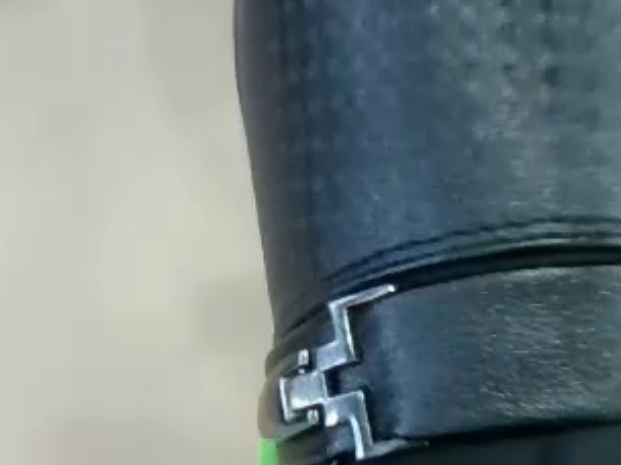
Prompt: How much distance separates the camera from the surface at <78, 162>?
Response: Roughly 0.320 m.

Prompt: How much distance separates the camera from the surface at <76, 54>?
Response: Roughly 0.311 m.

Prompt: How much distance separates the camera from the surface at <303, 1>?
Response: Roughly 0.114 m.

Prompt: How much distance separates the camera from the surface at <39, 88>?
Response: Roughly 0.315 m.

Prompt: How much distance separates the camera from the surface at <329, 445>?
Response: Roughly 0.105 m.

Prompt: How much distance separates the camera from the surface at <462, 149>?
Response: Roughly 0.101 m.

